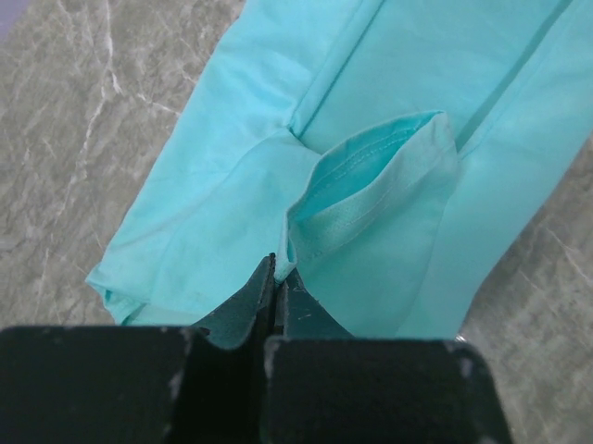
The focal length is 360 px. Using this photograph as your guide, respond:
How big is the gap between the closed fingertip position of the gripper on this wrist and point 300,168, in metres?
0.141

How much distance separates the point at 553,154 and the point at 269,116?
0.203 meters

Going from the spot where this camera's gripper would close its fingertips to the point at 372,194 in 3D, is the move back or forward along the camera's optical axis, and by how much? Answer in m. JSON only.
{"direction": "forward", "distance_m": 0.019}

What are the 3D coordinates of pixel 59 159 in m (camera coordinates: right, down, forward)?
(-0.233, -0.064, 0.355)

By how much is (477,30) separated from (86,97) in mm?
350

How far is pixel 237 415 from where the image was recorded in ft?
0.199

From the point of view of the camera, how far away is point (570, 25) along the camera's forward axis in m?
0.246

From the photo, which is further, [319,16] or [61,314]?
[61,314]

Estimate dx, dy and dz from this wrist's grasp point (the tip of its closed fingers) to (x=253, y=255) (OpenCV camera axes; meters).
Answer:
(-0.027, 0.007, 0.138)

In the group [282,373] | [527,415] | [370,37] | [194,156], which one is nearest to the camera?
[282,373]

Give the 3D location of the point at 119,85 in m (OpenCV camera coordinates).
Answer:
(-0.168, -0.132, 0.342)

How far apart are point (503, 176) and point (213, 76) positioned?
0.773 ft

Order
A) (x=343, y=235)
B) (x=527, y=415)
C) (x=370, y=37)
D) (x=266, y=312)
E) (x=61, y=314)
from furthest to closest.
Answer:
(x=61, y=314) > (x=370, y=37) > (x=527, y=415) > (x=343, y=235) > (x=266, y=312)

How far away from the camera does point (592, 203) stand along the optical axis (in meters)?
0.241

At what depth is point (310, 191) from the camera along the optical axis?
0.175 m

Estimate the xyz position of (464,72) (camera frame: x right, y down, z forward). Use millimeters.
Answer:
(124, -111, 263)

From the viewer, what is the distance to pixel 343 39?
0.282 meters

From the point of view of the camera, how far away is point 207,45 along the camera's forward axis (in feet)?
1.055

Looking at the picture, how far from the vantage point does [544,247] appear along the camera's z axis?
0.246 m

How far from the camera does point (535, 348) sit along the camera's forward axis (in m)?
0.244

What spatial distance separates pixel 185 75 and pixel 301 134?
0.126 metres

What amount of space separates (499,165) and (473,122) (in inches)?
1.63

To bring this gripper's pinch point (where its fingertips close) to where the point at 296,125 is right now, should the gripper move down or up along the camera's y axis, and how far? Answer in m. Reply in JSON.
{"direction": "up", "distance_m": 0.096}

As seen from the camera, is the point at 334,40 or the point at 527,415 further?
the point at 334,40

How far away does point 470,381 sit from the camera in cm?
3.1

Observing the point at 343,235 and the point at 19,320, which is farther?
the point at 19,320

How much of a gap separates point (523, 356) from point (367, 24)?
0.269m
